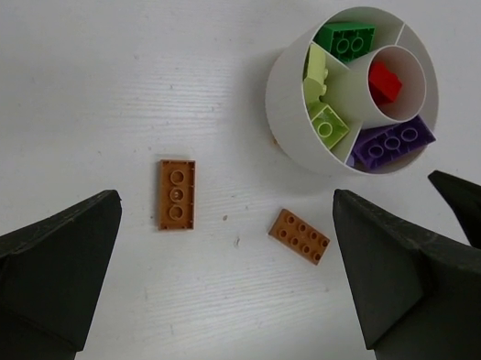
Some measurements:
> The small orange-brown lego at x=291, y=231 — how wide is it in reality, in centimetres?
About 2.9 cm across.
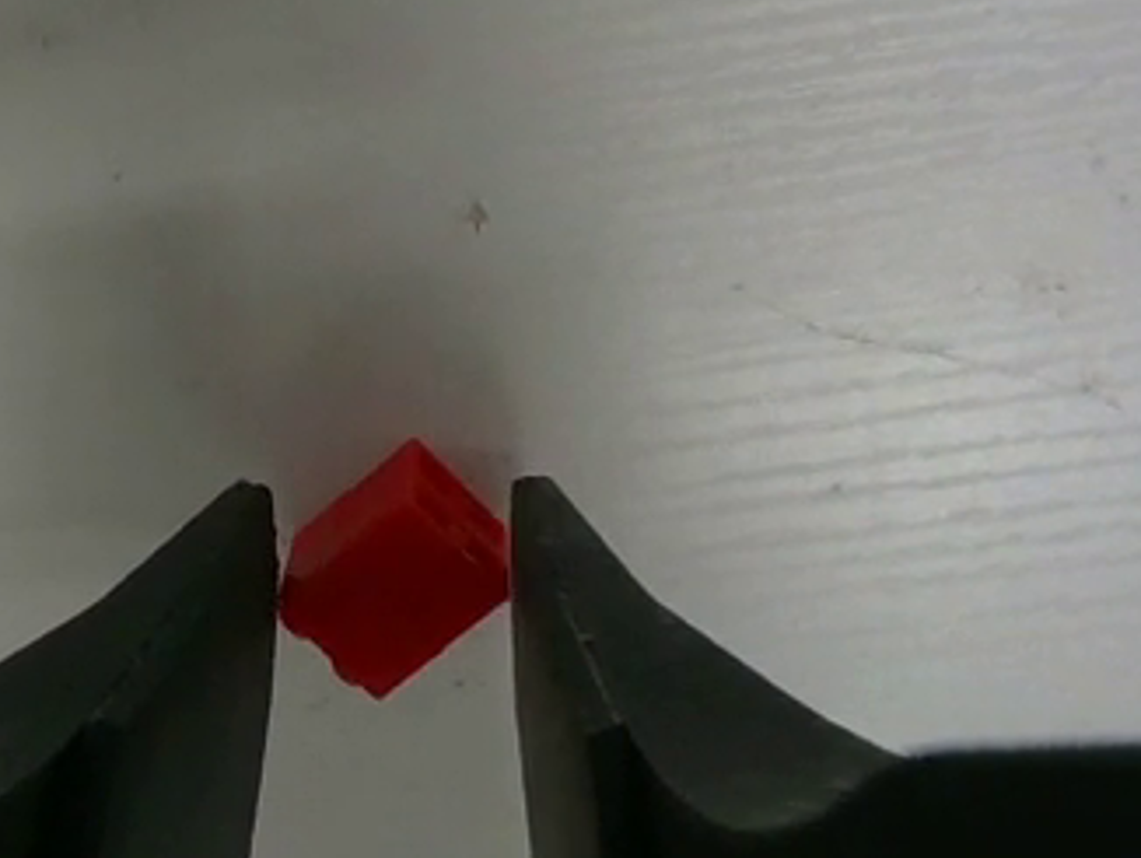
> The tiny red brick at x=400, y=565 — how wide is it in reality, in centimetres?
About 2.3 cm across.
